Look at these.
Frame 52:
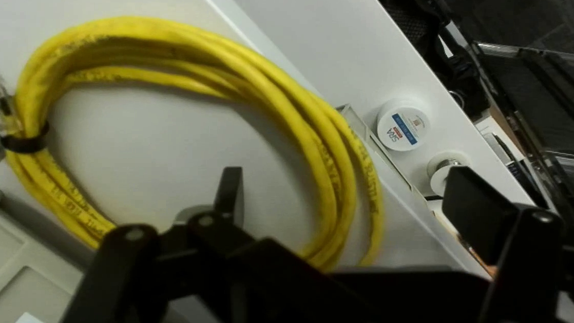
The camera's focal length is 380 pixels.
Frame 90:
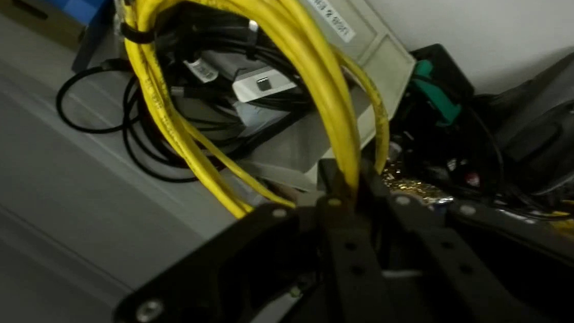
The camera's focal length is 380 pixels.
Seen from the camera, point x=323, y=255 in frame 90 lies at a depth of 9.4 cm.
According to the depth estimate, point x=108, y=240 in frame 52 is 10.4 cm from the camera.
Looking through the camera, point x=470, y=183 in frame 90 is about 37.6 cm away.
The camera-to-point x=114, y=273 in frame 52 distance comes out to 9.0 cm.
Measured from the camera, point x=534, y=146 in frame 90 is 33.4 cm away.
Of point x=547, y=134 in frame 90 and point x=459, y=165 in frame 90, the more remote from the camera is point x=459, y=165 in frame 90.
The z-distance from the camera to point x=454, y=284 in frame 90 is 8.0 cm.
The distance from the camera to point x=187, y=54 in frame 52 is 14.1 cm.
